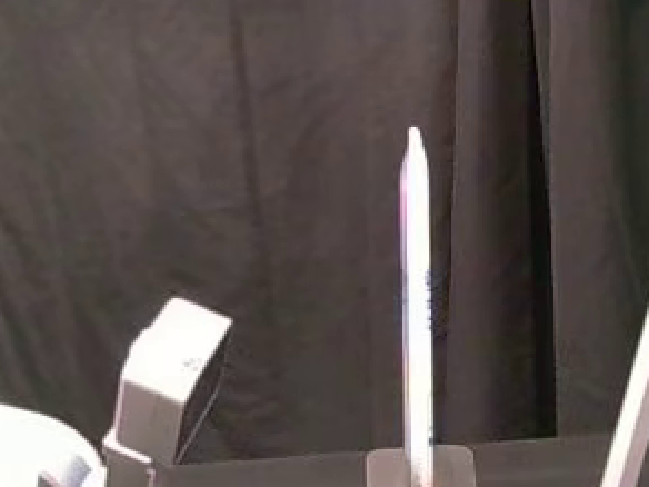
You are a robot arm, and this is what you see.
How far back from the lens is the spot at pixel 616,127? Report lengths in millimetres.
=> The depth is 854 millimetres.
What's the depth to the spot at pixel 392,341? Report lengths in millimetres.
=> Looks like 1277 millimetres.
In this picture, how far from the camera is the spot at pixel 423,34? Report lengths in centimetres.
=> The camera is 111.3 centimetres from the spot at pixel 423,34.
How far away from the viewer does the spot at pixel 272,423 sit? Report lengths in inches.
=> Roughly 54.3 inches.
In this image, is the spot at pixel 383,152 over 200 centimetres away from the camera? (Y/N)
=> N
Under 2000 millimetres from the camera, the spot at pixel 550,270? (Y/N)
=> Y
